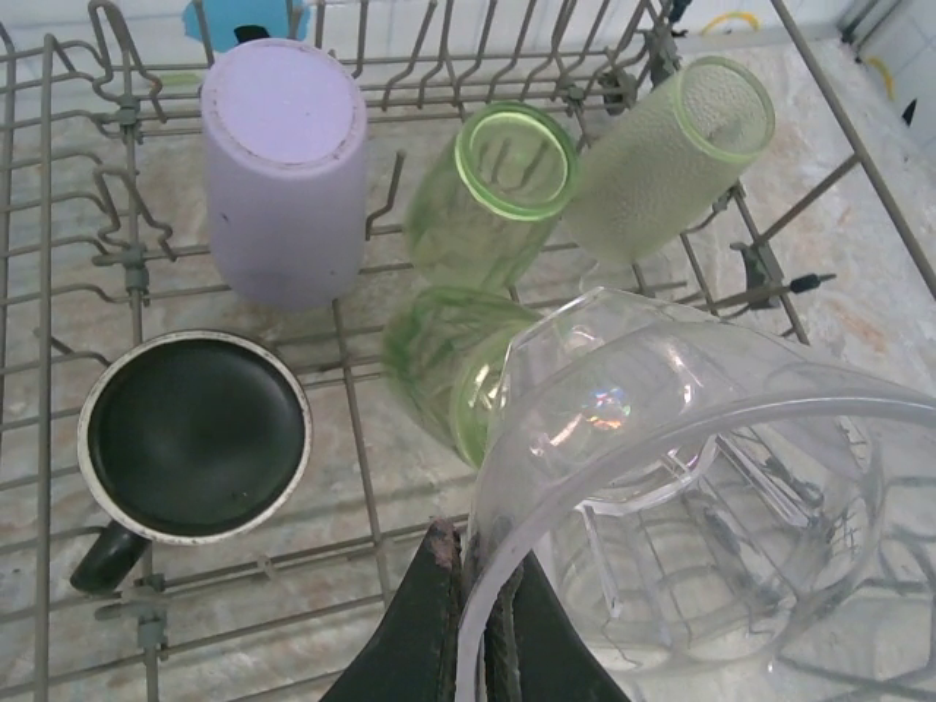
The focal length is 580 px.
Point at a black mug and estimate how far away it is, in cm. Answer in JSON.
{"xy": [196, 423], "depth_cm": 21.0}
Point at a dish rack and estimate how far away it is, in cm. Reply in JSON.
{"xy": [574, 79], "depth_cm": 44.1}
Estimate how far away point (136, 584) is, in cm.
26.9
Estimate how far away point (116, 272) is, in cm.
34.9
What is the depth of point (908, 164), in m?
0.529
